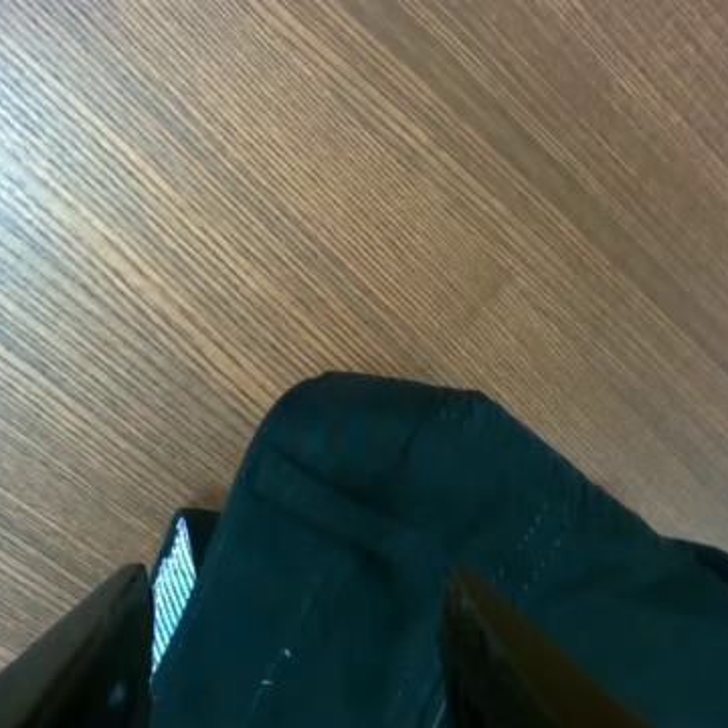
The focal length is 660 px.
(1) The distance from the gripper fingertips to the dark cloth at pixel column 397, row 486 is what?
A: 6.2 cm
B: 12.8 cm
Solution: B
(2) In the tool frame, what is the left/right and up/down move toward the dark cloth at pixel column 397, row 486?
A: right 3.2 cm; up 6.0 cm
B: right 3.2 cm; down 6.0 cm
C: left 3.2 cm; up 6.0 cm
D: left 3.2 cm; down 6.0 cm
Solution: B
